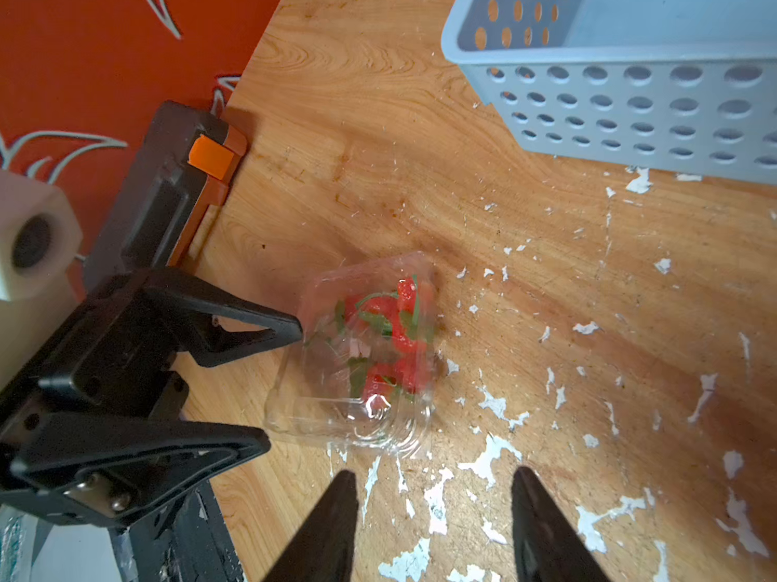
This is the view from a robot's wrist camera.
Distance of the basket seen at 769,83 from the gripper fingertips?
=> Approx. 15.7 cm.
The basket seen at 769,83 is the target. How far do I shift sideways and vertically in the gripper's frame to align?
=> 10.7 cm to the right, then 9.3 cm up.
